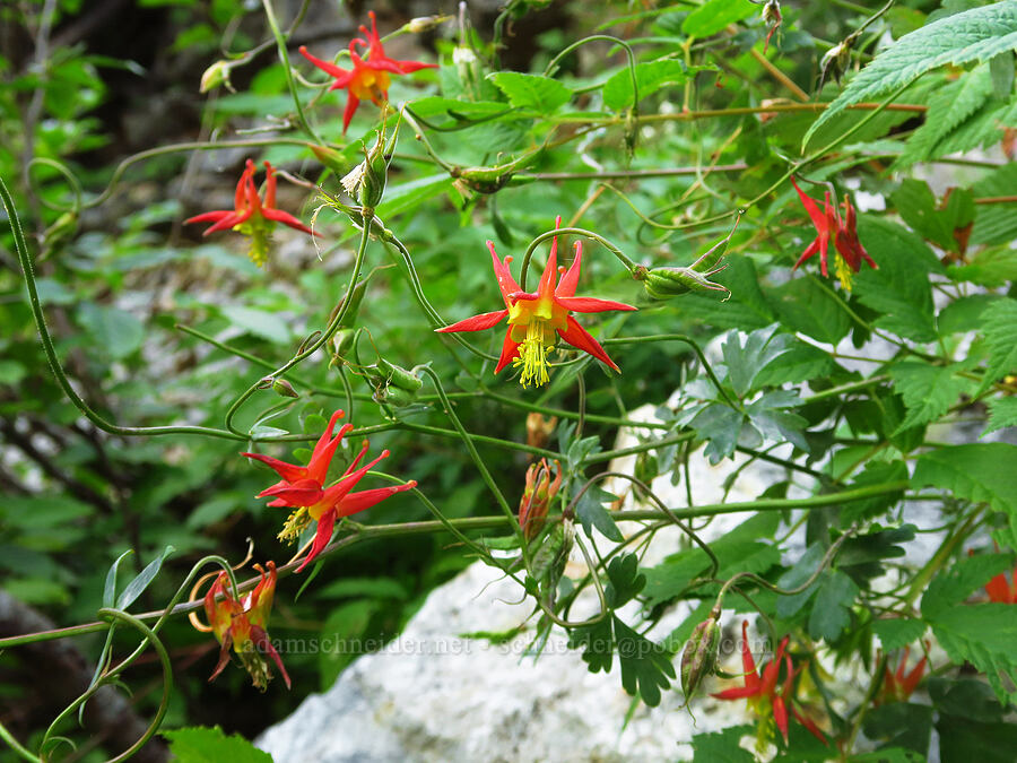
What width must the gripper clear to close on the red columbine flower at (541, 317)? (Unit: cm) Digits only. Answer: 4.3
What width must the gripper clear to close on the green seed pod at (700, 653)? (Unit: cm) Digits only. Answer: 0.8
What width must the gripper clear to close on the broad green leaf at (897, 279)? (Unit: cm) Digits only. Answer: 2.4
